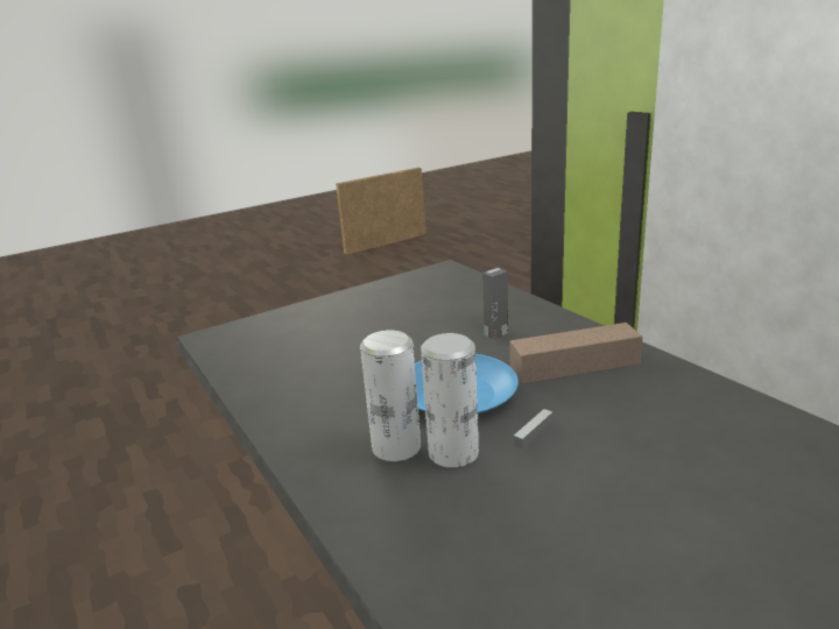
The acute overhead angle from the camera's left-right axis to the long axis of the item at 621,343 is 12°.
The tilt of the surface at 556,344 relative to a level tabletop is 2°.
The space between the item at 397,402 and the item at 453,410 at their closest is 0.4 in.
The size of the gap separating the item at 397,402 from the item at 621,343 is 6.7 in.
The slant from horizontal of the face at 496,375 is 31°.
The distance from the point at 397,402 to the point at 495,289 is 12.2 in.
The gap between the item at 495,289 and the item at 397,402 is 10.2 in.
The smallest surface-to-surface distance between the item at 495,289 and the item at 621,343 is 3.4 in.
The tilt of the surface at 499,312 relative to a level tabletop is 90°.
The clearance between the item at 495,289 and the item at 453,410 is 9.9 in.
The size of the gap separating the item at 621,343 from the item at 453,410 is 5.5 in.
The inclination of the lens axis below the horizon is 24°.
